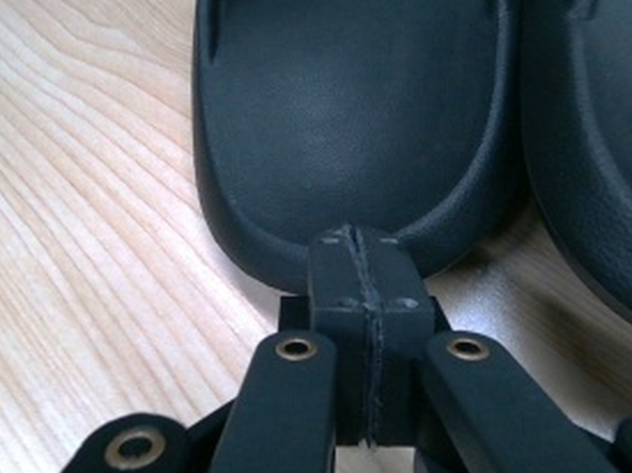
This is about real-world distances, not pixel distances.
The segment joining point (384, 194) and point (555, 182) has a length of 0.033 meters.
A string stretched from point (520, 104) to point (106, 129) would measure 0.144 meters.
In this image, the depth of point (125, 377) is roughly 0.134 meters.
Point (384, 194) sits 0.107 meters from the camera.
